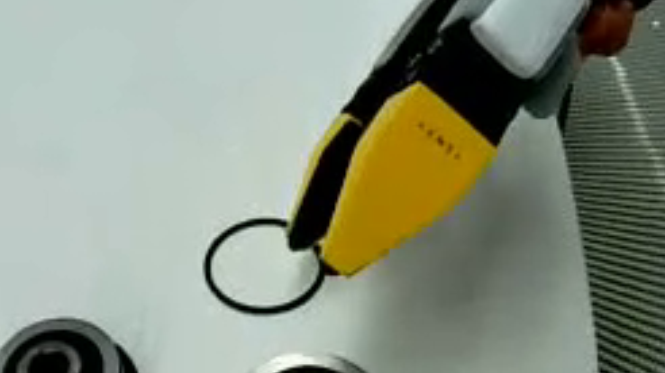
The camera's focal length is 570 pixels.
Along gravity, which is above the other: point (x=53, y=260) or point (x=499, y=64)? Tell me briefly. Of point (x=53, y=260) and point (x=499, y=64), point (x=499, y=64) is higher.
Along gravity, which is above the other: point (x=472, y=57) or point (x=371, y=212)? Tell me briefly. The one that's higher is point (x=472, y=57).
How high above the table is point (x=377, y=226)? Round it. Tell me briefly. Point (x=377, y=226) is 0.05 m above the table.
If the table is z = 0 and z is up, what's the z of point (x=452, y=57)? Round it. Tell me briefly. Point (x=452, y=57) is 0.09 m above the table.
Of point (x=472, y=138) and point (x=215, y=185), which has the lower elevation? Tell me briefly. The one that's lower is point (x=215, y=185).
